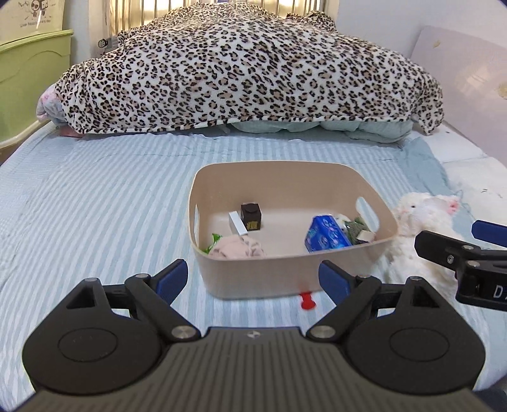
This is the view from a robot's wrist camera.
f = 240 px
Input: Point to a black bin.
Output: I don't see any black bin in this image.
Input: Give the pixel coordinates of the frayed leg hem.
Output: The camera can't see the frayed leg hem from here.
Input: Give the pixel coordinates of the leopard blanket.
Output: column 247, row 70
